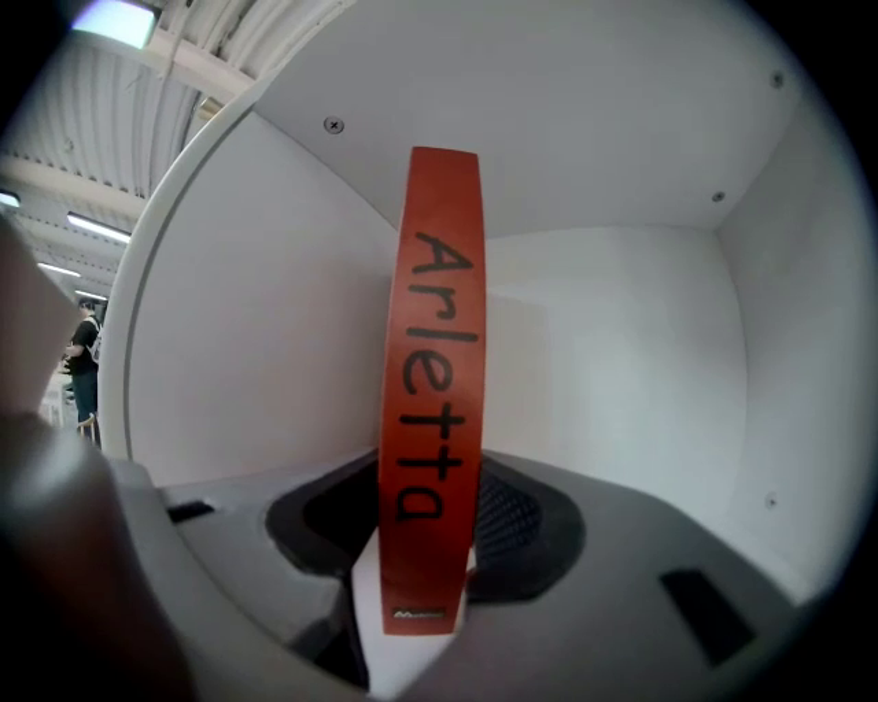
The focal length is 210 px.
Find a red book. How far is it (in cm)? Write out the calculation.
Pixel: (432, 385)
Edges: (383, 390), (483, 395)
Apparent span = sqrt((483 - 383)^2 + (395 - 390)^2) = 100 px
Actual span ≈ 4.0 cm
Distance = focal length * actual span / apparent span = 210 * 4.0 / 100 = 8.4 cm
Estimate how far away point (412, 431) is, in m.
0.08
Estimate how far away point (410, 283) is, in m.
0.09
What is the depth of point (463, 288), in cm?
8.6
